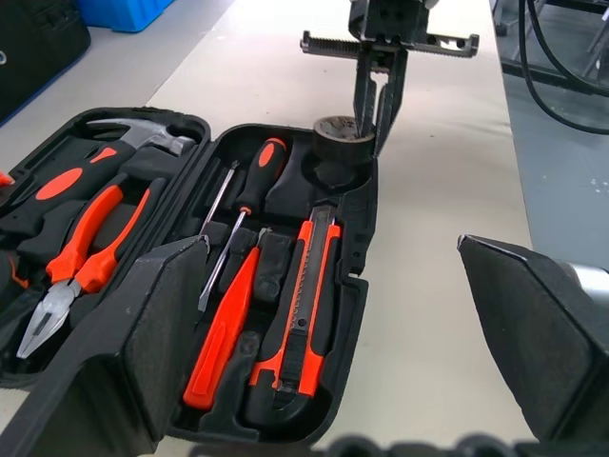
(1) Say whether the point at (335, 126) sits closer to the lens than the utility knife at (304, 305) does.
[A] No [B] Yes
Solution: A
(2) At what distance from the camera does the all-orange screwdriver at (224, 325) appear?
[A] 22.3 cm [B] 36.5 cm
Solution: A
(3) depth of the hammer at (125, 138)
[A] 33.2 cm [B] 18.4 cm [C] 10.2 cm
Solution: A
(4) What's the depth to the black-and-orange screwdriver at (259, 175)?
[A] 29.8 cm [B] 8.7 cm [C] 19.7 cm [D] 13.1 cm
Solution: A
